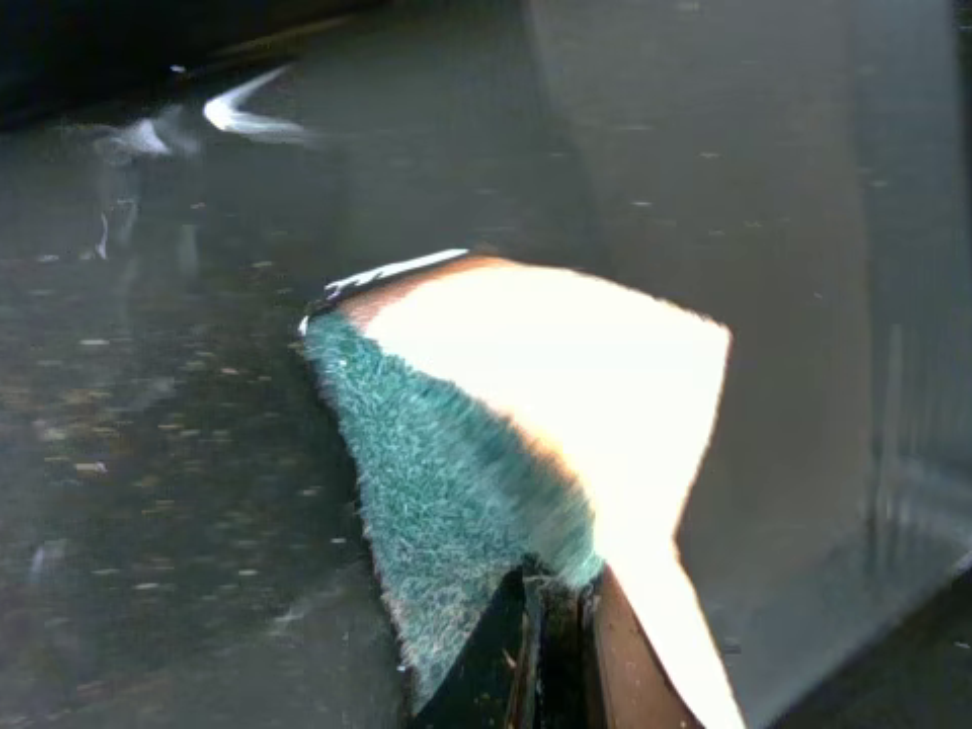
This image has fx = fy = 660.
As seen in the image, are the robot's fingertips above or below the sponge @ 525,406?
below
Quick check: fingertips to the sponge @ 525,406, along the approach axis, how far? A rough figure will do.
22mm
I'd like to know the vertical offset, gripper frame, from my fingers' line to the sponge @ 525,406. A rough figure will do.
20mm up
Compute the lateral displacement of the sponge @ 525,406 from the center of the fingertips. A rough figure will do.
5mm to the left
